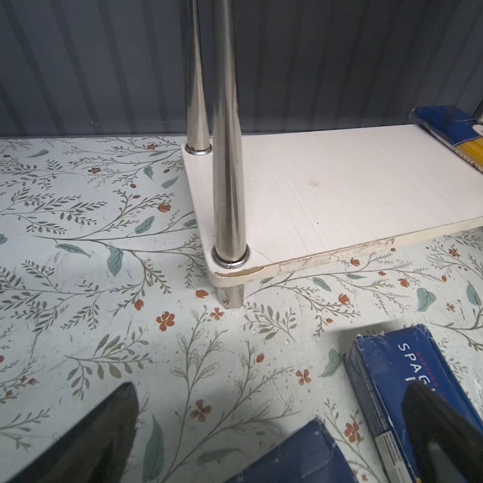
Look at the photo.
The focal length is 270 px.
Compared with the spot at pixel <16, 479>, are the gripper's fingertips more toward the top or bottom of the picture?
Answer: top
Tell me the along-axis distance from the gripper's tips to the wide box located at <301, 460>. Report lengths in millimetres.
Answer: 10
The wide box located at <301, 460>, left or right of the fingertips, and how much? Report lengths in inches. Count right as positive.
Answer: 0.6
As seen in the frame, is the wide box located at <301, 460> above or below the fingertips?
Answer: below
